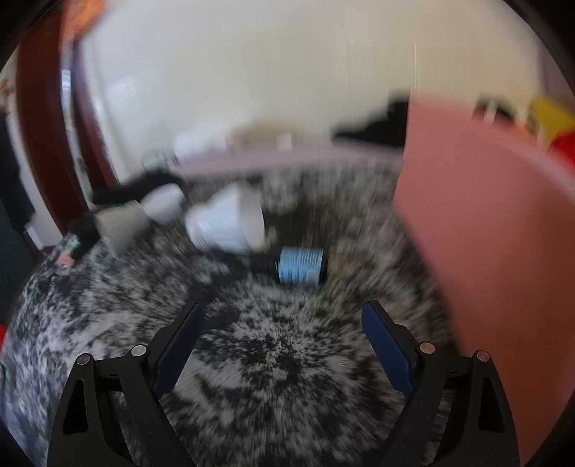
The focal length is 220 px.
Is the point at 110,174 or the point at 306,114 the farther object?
the point at 110,174

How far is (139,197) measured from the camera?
0.309 m

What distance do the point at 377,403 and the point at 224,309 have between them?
0.129 metres

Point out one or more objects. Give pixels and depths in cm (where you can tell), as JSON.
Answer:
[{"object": "pink box", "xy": [481, 230]}, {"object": "blue-labelled bottle", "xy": [300, 266], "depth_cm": 16.3}, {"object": "grey cup", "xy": [120, 224], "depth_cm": 21.7}]

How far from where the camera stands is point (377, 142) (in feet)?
1.327

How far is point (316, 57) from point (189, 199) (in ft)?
1.470

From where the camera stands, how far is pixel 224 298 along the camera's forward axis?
0.172m

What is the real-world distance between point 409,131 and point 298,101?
39.1 cm

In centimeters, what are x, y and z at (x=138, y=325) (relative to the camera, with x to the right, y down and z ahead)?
(-12.7, 7.1, 15.5)

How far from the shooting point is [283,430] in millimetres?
92

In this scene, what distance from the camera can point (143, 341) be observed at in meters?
0.143

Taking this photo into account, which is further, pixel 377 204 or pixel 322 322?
pixel 377 204

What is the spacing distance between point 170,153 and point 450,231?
0.727 m

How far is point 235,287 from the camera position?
0.180 meters

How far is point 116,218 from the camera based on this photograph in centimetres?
21.4

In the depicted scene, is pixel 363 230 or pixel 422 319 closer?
pixel 422 319

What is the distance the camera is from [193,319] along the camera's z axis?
9.5cm

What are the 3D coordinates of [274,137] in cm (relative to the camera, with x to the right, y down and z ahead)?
(-2.2, -28.9, 54.3)
